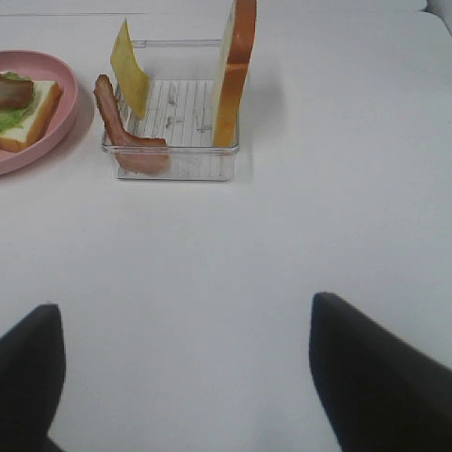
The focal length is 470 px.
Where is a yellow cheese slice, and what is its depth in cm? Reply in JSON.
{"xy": [134, 80], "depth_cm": 53.8}
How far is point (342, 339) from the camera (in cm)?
9.9
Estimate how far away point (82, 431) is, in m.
0.329
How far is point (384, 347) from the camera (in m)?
0.089
